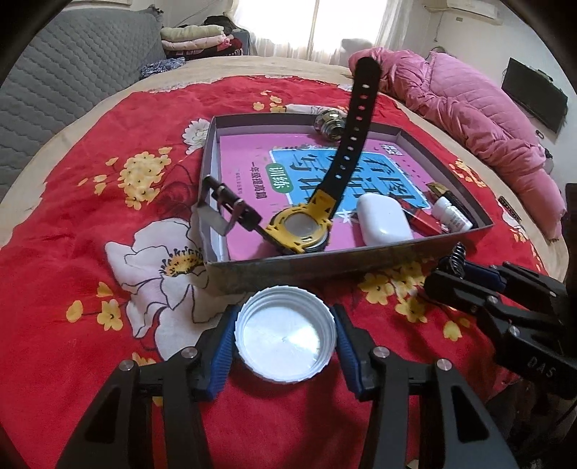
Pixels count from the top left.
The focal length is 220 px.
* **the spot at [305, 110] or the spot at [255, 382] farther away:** the spot at [305, 110]
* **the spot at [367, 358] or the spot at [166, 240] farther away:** the spot at [166, 240]
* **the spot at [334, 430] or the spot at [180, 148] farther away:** the spot at [180, 148]
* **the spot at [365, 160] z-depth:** 258 millimetres
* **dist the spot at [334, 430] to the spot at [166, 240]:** 167 millimetres
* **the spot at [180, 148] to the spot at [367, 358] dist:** 285 millimetres
